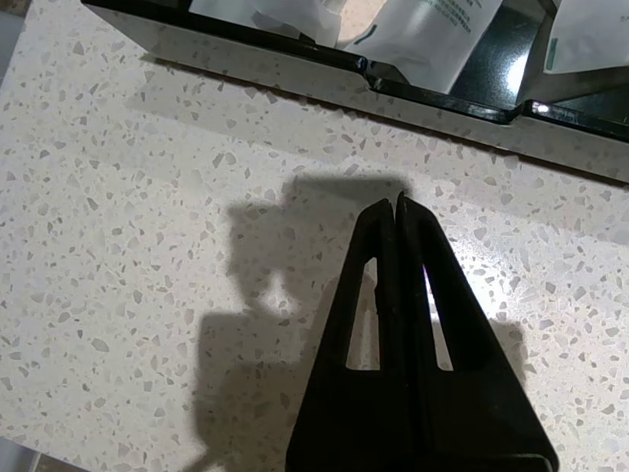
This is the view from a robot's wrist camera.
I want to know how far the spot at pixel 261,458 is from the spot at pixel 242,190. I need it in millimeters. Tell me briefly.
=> Somewhere around 97 mm.
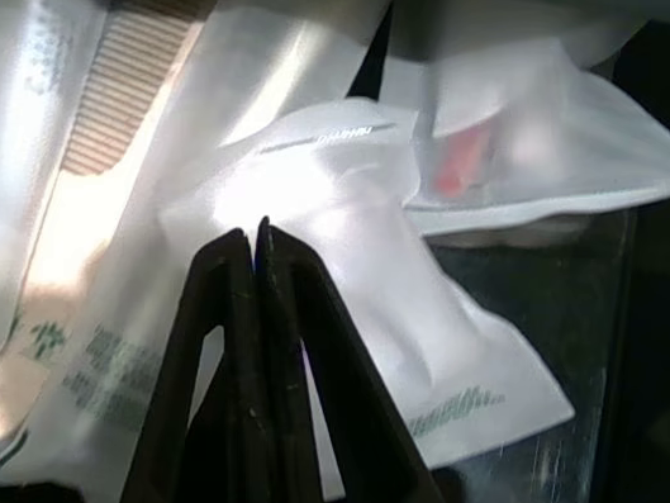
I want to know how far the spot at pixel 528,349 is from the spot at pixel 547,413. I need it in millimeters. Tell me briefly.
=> Somewhere around 14 mm.
